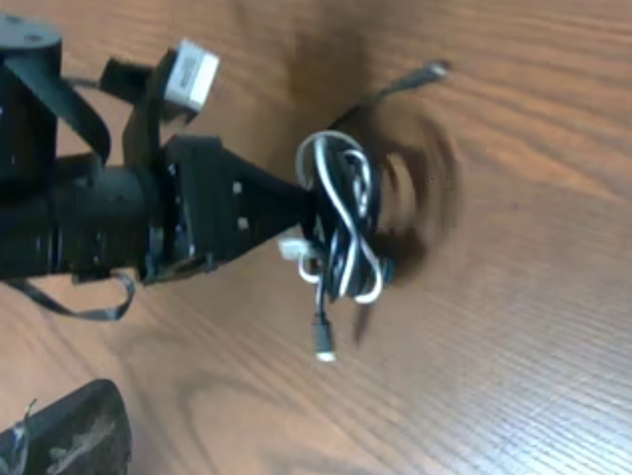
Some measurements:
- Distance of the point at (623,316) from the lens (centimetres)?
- Approximately 29.0 centimetres
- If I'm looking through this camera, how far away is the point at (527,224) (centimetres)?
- Approximately 33.1 centimetres
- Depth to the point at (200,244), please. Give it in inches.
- Approximately 13.8 inches
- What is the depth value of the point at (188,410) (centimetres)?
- Approximately 50.0 centimetres
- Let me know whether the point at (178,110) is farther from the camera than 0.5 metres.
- Nope
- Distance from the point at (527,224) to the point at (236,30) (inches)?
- Approximately 12.2 inches
